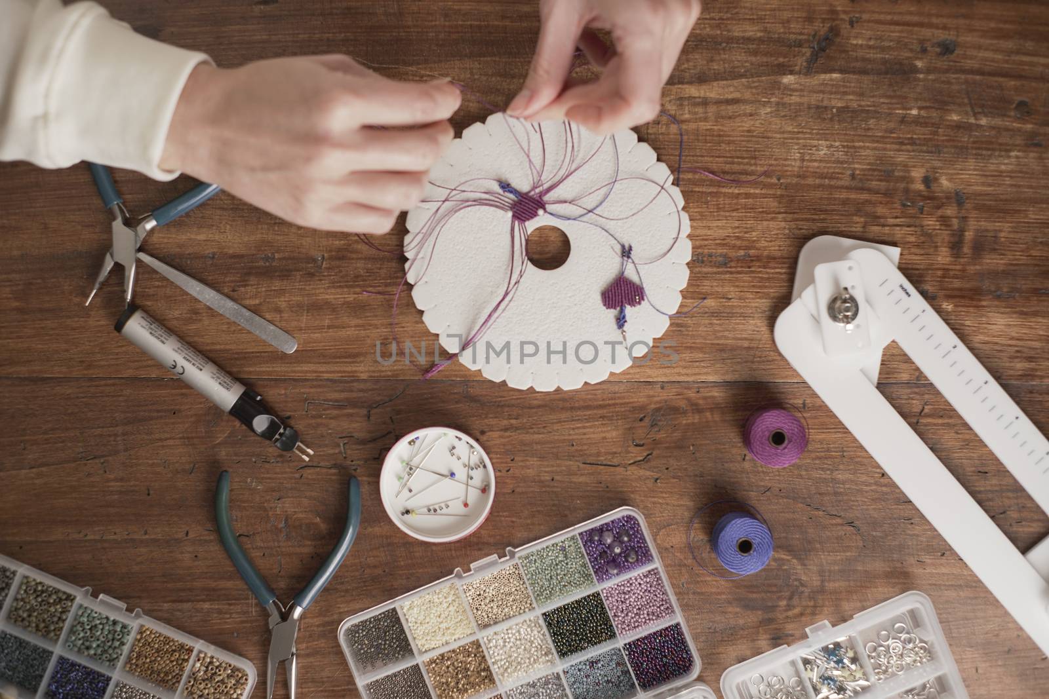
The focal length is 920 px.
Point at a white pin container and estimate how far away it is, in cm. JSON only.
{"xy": [438, 485], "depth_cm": 48.9}
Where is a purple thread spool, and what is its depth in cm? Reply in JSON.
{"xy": [742, 543], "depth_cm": 48.2}
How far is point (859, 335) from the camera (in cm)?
48.1
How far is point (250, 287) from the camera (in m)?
0.49
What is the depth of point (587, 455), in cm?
49.2
